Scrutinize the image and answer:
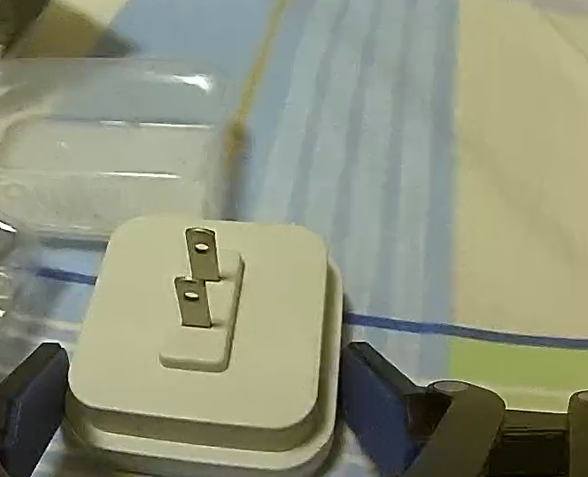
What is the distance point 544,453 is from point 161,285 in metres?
0.080

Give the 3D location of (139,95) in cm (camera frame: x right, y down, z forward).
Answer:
(-5.6, -5.3, 23.5)

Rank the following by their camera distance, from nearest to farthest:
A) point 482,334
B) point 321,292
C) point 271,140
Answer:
point 321,292
point 482,334
point 271,140

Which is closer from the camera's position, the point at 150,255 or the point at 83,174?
the point at 150,255

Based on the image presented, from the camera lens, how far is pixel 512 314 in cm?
18.3

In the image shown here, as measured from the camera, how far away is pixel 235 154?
0.717 feet

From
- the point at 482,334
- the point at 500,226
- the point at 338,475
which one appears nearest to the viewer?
the point at 338,475

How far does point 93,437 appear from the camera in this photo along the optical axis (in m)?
0.123

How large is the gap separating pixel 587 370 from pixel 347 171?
99 mm

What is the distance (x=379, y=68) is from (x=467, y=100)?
0.036 meters

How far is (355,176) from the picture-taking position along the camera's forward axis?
8.41 inches

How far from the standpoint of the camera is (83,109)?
230 mm

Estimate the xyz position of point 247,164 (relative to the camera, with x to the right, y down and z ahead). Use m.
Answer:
(-0.015, -0.024, 0.216)

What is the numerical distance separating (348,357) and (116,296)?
4.8cm

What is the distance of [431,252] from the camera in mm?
196

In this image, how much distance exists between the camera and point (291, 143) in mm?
221

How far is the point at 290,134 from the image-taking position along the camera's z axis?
0.225 m

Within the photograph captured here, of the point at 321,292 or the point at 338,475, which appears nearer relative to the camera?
the point at 321,292

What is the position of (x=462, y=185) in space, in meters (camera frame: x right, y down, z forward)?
(0.056, -0.017, 0.213)

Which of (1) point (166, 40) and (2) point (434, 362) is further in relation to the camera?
(1) point (166, 40)

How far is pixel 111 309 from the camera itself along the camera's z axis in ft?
0.423
